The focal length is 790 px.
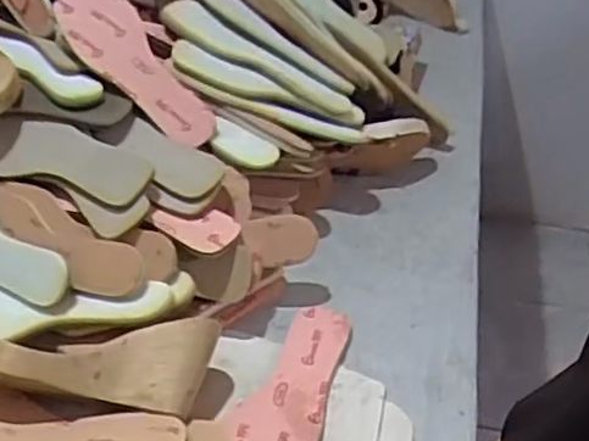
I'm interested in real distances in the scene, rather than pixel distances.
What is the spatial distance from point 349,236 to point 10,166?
383 mm

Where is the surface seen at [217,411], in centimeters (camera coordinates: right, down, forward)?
(-6.9, 17.1, 70.6)

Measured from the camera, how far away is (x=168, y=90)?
0.83 metres

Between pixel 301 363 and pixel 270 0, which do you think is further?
pixel 270 0

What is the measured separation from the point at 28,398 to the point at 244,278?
0.761 ft

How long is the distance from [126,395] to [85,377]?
37 mm

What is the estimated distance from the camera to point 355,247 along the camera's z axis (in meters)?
0.91

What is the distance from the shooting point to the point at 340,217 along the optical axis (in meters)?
0.94

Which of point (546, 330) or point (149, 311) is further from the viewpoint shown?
point (546, 330)

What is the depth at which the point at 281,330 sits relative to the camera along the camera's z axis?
790 millimetres

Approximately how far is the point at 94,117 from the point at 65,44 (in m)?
0.10

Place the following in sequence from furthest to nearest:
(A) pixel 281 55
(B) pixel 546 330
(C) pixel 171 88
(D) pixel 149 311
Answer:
(B) pixel 546 330 > (A) pixel 281 55 > (C) pixel 171 88 > (D) pixel 149 311

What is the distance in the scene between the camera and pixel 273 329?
2.620ft

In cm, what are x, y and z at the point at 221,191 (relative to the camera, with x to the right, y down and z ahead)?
(-7.3, -2.9, 78.9)

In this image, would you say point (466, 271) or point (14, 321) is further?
point (466, 271)

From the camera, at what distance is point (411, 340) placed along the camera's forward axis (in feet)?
2.59

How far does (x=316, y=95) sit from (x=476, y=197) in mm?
239

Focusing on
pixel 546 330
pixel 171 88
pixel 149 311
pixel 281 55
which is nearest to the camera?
pixel 149 311

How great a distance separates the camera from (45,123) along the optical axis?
811 mm

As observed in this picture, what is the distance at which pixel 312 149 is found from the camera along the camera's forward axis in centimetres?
89.3

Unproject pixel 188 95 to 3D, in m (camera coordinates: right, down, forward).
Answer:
(-0.112, -0.132, 0.832)

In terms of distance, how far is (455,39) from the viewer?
3.983ft

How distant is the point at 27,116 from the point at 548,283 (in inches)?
55.75
